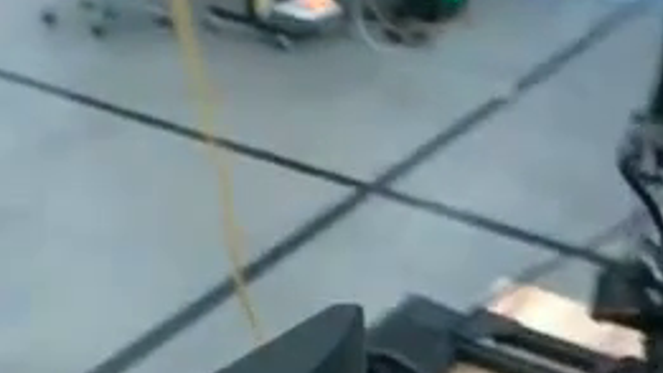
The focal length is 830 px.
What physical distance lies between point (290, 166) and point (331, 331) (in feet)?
10.08

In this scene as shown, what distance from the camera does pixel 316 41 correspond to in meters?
4.45

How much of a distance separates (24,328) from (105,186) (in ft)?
2.63

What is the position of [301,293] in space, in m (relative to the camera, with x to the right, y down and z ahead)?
(-0.075, 0.306, 2.427)

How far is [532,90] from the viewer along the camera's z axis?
393.9cm

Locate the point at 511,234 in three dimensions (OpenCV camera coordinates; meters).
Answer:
(0.614, 0.163, 2.728)

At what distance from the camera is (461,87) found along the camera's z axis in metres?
3.93

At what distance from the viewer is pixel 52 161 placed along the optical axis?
3146 millimetres

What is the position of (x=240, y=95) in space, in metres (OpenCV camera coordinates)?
(-0.379, -0.403, 3.758)

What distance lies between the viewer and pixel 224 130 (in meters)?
3.42

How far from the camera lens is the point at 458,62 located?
4272 mm

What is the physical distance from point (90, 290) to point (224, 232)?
46.1 cm

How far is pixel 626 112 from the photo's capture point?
3677 millimetres

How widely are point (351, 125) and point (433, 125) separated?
0.34 metres

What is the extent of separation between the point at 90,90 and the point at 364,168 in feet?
4.28

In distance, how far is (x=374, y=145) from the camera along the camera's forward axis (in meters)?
3.32

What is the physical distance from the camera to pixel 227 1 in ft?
15.31
